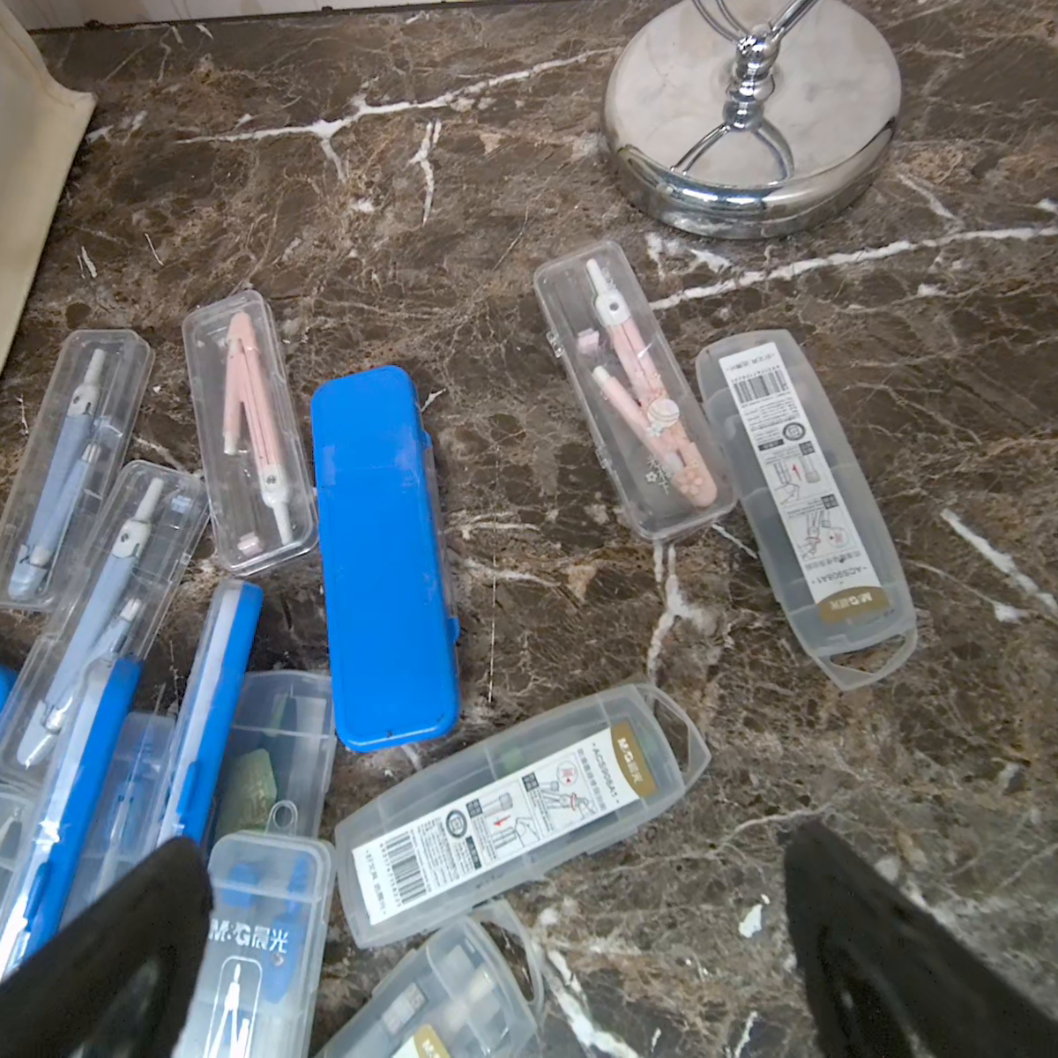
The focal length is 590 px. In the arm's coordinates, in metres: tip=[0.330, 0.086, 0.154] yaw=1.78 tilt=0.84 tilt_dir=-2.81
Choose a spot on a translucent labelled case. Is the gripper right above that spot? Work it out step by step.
Translucent labelled case: pixel (80, 431)
Spot straight below the gripper: (542, 814)
Error right in the image ≈ -0.229 m
Error up in the image ≈ 0.161 m
Image right, in the arm's axes = (cos(yaw), sin(yaw)) = (cos(1.78), sin(1.78)) = (-0.208, 0.978)
Image up, in the arm's axes = (-sin(yaw), cos(yaw)) = (-0.978, -0.208)
Move = error right × image right + error up × image up = -0.229 × (-0.208, 0.978) + 0.161 × (-0.978, -0.208) = (-0.110, -0.257) m
Target = tip + move = (0.330, 0.086) + (-0.110, -0.257) = (0.220, -0.171) m
Distance to move = √((-0.110)² + (-0.257)²) = 0.280 m
Lined up (within 0.02 m)? 0.280 ≥ 0.02, so no
